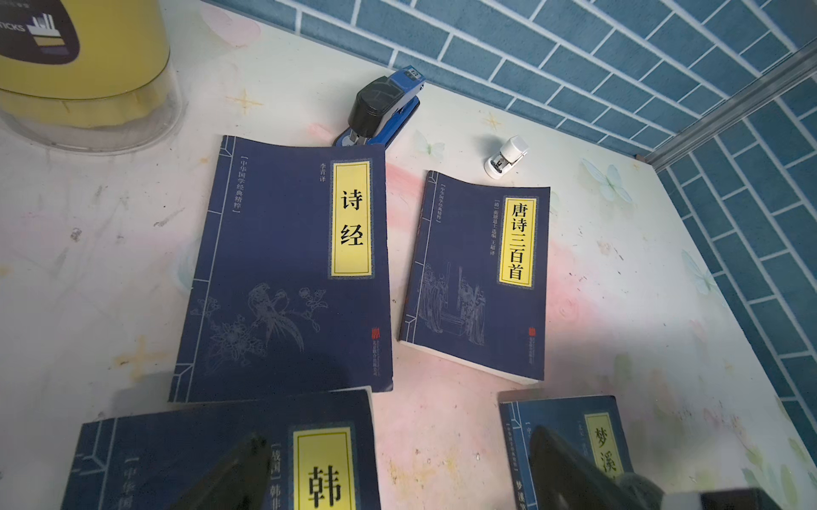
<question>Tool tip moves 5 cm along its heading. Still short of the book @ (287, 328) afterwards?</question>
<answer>Yes.</answer>
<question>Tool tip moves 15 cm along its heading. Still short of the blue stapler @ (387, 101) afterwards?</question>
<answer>Yes.</answer>
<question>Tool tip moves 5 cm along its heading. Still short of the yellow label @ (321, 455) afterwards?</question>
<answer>No.</answer>
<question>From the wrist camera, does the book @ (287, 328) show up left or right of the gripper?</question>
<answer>left</answer>
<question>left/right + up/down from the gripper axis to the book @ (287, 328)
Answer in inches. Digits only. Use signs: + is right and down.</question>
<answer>-2.9, 1.1</answer>
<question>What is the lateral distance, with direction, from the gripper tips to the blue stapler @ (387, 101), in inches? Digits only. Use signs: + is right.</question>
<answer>-0.4</answer>
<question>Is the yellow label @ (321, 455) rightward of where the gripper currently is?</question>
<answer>No.</answer>
